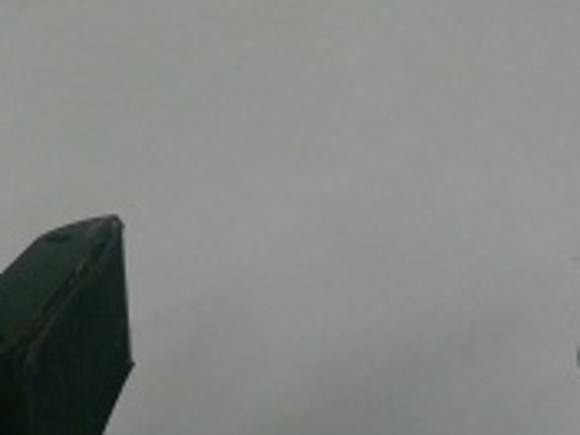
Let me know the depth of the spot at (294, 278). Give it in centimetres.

About 16.4 centimetres from the camera.

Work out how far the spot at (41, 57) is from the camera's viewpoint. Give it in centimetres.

Estimated at 21.4 centimetres.

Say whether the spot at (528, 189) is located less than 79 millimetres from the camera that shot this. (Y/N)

N.

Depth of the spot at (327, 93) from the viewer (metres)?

The depth is 0.209 metres.

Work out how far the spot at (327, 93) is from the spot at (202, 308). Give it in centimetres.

Roughly 8.1 centimetres in a straight line.

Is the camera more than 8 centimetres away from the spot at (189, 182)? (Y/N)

Y.

